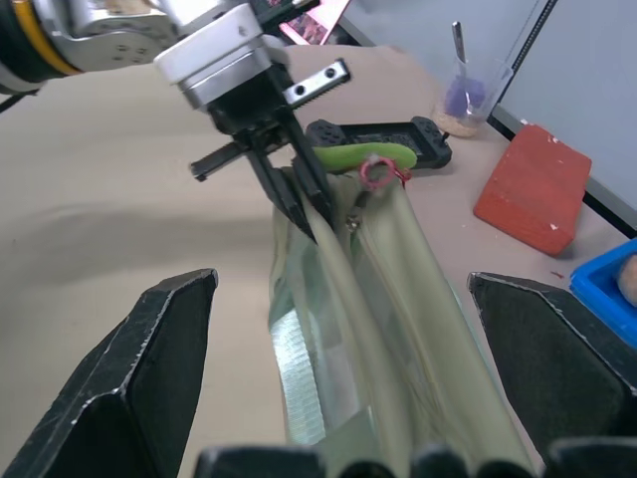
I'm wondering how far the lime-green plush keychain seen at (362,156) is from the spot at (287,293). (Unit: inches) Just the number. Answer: 5.0
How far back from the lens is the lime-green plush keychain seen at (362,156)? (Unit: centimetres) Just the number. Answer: 25.0
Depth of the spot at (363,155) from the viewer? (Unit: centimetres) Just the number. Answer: 25.0
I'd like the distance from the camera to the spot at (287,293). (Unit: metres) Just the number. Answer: 0.317
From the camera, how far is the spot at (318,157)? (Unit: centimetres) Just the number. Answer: 23.3
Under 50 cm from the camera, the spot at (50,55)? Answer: yes
